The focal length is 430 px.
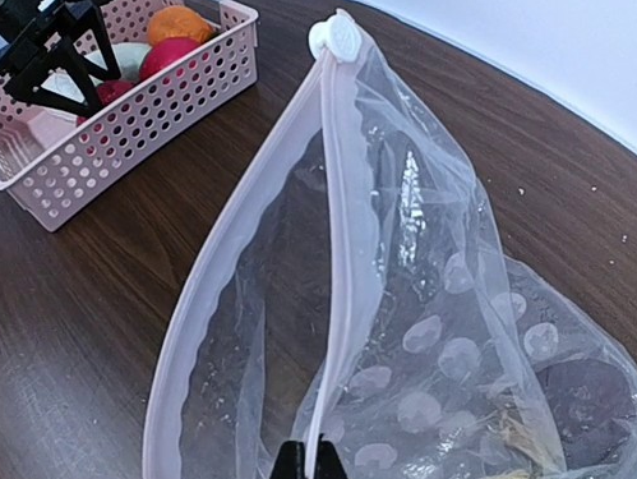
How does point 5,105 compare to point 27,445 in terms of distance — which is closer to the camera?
point 27,445

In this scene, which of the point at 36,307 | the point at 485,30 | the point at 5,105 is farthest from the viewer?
the point at 485,30

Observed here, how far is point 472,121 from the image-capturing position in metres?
0.41

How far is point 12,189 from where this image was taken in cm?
28.2

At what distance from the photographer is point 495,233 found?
0.34m

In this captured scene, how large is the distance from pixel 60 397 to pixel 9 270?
0.467ft

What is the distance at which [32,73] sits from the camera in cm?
26.8

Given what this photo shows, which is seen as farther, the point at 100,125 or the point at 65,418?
the point at 100,125

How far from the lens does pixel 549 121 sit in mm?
415

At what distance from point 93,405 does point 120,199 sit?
18.7 cm

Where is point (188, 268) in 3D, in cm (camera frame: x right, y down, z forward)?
(-10.2, 2.3, 33.0)

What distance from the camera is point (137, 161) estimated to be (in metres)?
0.38

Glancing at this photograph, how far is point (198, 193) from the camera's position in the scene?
37.1cm

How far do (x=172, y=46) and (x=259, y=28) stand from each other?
6.98 inches

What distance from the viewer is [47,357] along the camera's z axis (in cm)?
28.9

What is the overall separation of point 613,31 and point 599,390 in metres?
0.36

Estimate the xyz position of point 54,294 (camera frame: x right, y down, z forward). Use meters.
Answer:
(-0.223, 0.048, 0.318)

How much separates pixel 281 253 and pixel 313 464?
0.867 feet

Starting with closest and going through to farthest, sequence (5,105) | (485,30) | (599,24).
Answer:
(599,24)
(5,105)
(485,30)

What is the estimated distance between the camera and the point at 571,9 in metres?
0.37

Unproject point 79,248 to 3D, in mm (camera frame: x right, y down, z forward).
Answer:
(-210, 9, 342)

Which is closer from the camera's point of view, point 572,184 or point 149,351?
point 149,351

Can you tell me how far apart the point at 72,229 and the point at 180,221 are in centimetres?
10.9
